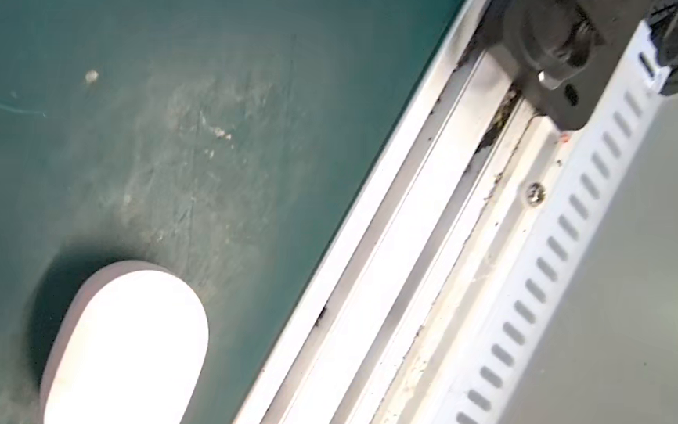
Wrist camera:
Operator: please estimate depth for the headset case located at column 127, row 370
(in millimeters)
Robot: 147
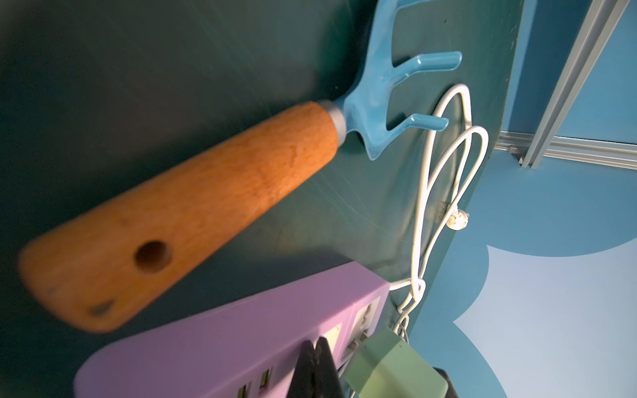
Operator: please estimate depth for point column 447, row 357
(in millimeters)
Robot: 556
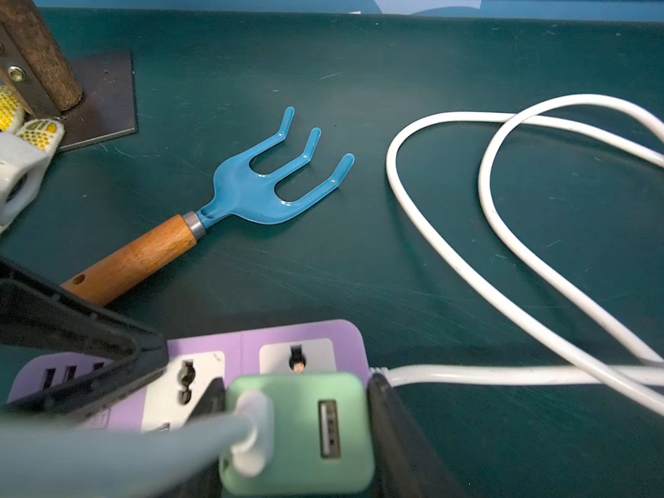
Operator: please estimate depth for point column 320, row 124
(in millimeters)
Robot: 268
